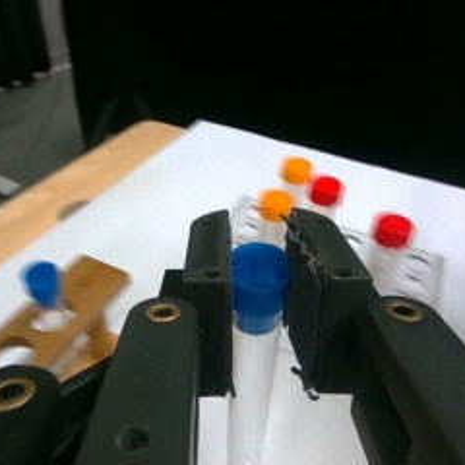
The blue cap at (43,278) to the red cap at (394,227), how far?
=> ~18.1 centimeters
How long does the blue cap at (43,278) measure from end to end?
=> ~2.1 centimeters
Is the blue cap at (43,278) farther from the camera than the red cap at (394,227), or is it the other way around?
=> The red cap
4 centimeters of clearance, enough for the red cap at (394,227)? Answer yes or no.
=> Yes
